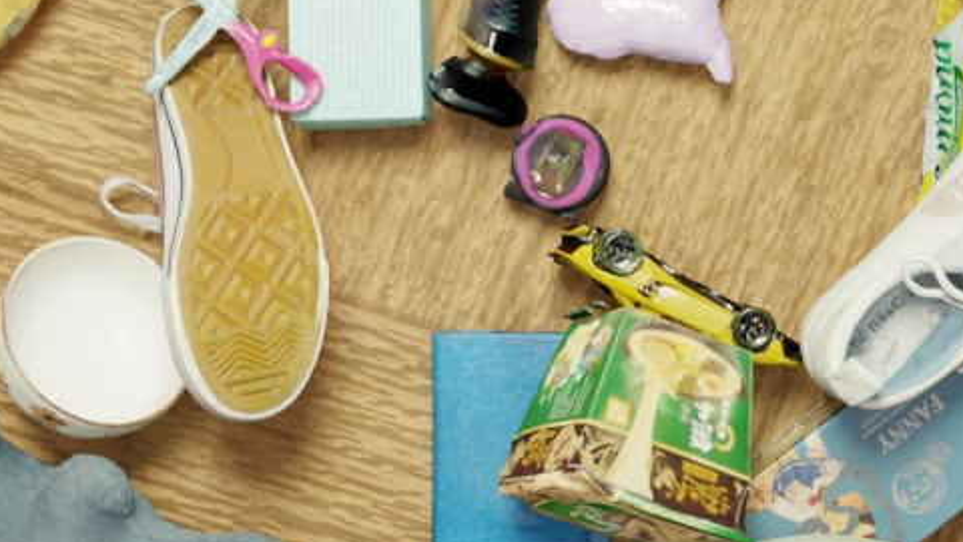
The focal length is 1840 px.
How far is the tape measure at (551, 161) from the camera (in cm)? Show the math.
Edges: (563, 115), (564, 219)
True size parallel to the image plane: about 5.9 cm
Apparent size = sqrt((564 - 563)^2 + (219 - 115)^2) = 104 px
Distance from the camera = focal length * true size / apparent size = 1840 * 5.9 / 104 = 104.4 cm
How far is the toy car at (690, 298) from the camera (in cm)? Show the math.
Edges: (564, 232), (797, 366)
True size parallel to the image plane: about 14.9 cm
Apparent size = sqrt((797 - 564)^2 + (366 - 232)^2) = 269 px
Distance from the camera = focal length * true size / apparent size = 1840 * 14.9 / 269 = 101.9 cm
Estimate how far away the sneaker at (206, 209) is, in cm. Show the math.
Edges: (153, 95), (293, 405)
True size parallel to the image plane: about 18.8 cm
Apparent size = sqrt((293 - 153)^2 + (405 - 95)^2) = 340 px
Distance from the camera = focal length * true size / apparent size = 1840 * 18.8 / 340 = 101.7 cm
